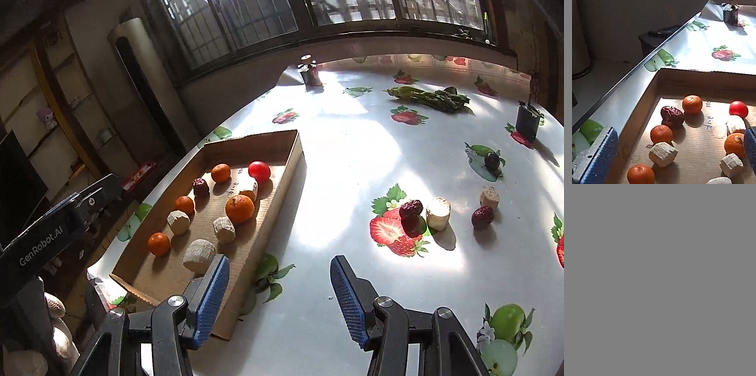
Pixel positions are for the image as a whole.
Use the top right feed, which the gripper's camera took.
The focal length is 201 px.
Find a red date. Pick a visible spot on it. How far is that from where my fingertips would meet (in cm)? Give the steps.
Where the fingertips would meet: pixel (681, 127), depth: about 13.1 cm
Red date: pixel (671, 116), depth: about 29.6 cm
Forward = object depth - fingertip depth = 29.6 - 13.1 = 16.5 cm
Right of the fingertips: about -1.4 cm
Down from the fingertips: about 2.8 cm
Straight-line distance = sqrt(forward^2 + right^2 + down^2) = sqrt(16.5^2 + (-1.4)^2 + 2.8^2) = 16.8 cm
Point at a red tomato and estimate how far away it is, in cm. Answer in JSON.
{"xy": [738, 109], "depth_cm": 29.9}
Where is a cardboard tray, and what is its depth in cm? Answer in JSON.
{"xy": [708, 81], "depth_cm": 37.7}
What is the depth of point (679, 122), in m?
0.298
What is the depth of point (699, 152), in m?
0.264
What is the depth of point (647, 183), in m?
0.211
